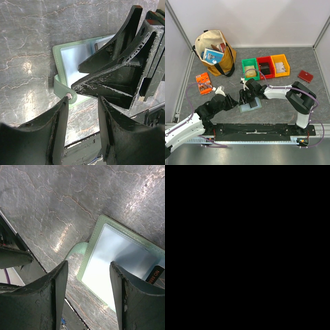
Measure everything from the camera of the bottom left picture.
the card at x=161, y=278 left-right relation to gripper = Right
